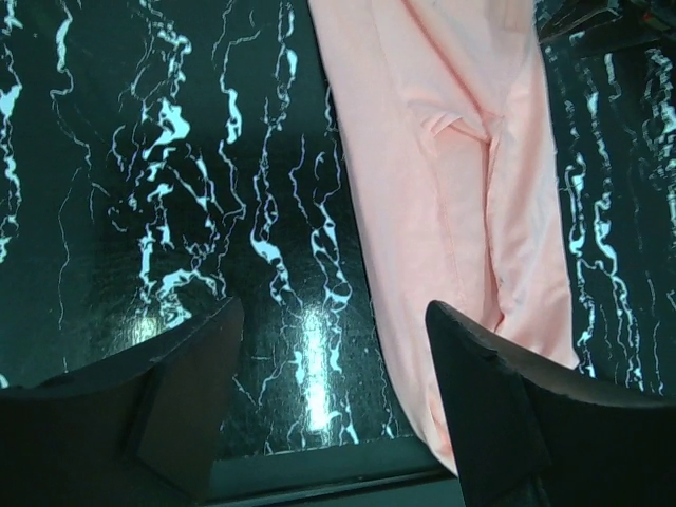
Measured from the camera, the cloth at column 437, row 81 is 435 millimeters away.
To reach the cloth, the hand has to go right.
